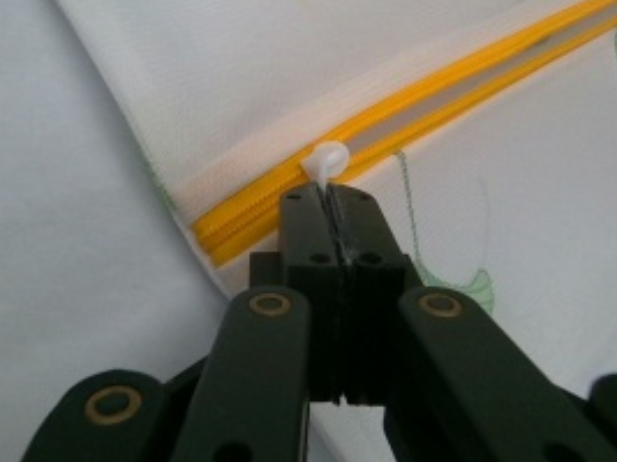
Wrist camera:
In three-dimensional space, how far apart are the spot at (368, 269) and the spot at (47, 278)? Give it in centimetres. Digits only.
6.6
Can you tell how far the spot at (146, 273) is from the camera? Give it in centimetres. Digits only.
10.0
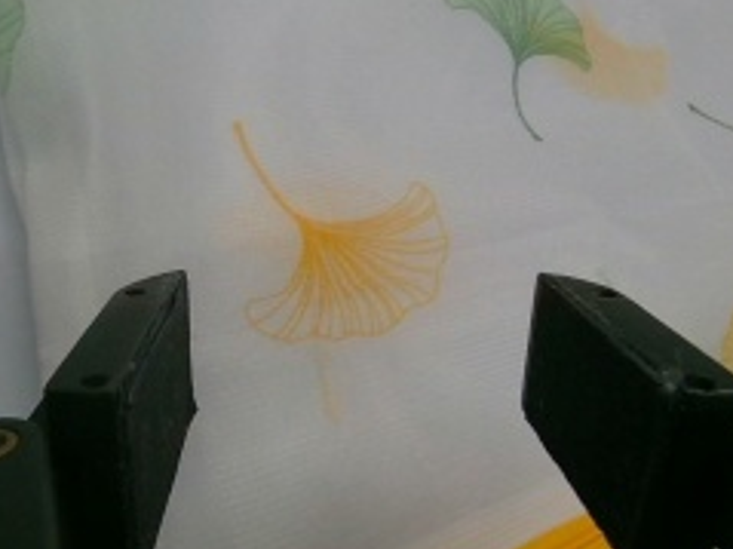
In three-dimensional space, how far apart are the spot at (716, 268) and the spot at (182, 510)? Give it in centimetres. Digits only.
17.4
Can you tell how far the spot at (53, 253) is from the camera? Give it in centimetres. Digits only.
13.3
